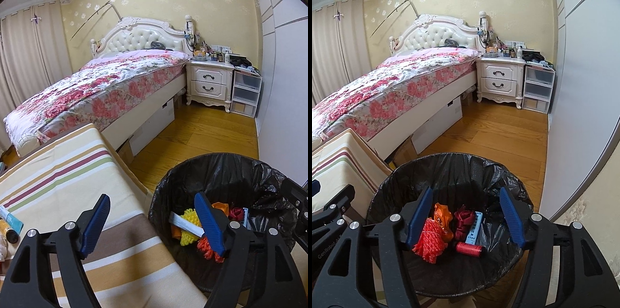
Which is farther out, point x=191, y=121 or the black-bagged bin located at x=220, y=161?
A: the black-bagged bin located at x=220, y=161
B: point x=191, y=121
B
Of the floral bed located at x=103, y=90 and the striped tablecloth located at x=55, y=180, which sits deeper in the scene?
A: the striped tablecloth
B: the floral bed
B
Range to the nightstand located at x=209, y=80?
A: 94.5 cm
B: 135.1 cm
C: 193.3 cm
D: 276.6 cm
B
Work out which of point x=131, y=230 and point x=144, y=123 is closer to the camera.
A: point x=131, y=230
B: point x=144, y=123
A
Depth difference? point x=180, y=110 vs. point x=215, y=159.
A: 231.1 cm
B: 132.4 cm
B
